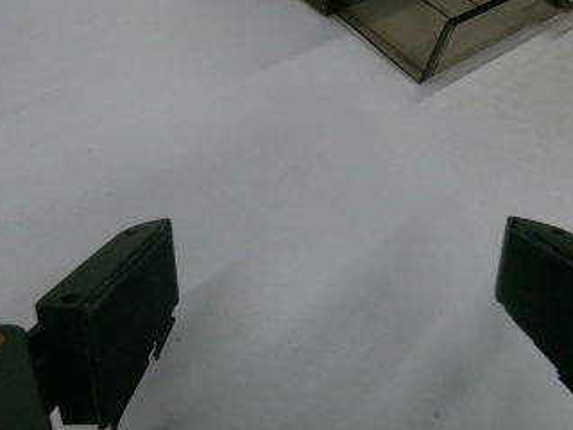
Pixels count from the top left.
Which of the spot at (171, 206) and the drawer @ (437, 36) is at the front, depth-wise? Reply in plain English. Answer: The spot at (171, 206) is closer to the camera.
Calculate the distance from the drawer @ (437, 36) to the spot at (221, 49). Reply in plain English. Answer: Straight line: 96 mm.
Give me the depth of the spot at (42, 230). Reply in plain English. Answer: Its depth is about 126 mm.
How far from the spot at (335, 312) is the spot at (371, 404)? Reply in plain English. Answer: About 26 mm, straight-line.
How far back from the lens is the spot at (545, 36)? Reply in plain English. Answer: It's roughly 206 mm from the lens.
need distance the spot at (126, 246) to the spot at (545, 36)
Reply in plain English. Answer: That's roughly 239 mm.
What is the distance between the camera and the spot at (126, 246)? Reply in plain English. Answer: Maybe 76 mm.
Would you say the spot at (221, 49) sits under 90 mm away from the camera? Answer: no
